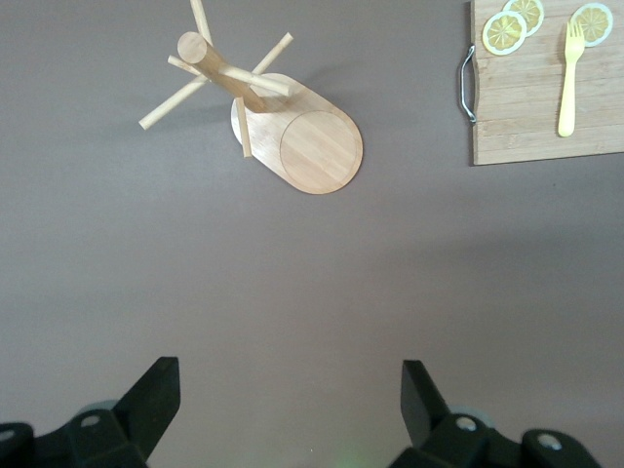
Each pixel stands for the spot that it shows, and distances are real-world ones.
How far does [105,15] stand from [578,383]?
0.982 metres

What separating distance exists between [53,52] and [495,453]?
0.746 metres

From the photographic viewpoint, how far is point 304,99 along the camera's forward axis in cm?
57.4

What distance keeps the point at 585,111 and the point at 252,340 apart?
0.639 m

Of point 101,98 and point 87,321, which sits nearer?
point 101,98

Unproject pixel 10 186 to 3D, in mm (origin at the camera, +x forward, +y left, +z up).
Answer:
(618, 503, 85)

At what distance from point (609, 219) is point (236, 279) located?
24.30 inches

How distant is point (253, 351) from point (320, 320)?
13.1cm

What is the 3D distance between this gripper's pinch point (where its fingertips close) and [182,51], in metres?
0.275

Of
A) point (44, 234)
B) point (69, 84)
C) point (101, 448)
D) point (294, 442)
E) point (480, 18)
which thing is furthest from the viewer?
point (294, 442)

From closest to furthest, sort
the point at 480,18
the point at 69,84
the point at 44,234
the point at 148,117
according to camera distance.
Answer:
the point at 148,117, the point at 480,18, the point at 69,84, the point at 44,234

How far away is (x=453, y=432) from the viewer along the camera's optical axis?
0.101 metres

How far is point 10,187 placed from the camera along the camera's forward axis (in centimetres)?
61.8

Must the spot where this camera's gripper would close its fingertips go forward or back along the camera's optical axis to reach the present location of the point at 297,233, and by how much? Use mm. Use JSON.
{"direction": "forward", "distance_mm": 457}

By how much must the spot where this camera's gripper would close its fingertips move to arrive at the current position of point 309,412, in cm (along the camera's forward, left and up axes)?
(51.2, -0.1, -25.2)

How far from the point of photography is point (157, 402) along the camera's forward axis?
130 millimetres

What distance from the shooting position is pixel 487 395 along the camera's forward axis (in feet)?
2.168

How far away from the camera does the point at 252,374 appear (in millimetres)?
666

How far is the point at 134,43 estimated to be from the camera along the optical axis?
0.576m

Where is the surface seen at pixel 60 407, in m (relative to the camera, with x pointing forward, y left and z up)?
(0.686, 0.465, -0.309)

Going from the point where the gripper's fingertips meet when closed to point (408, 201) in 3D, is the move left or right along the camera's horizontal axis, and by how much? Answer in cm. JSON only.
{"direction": "right", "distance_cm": 16.0}

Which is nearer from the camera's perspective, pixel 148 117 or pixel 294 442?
pixel 148 117

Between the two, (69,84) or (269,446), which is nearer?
(69,84)

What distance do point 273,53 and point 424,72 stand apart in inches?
10.08

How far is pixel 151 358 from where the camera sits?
66.5 centimetres

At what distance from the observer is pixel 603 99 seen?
0.557 metres

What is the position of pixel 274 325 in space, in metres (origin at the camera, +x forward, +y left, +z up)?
(0.649, 0.070, -0.149)
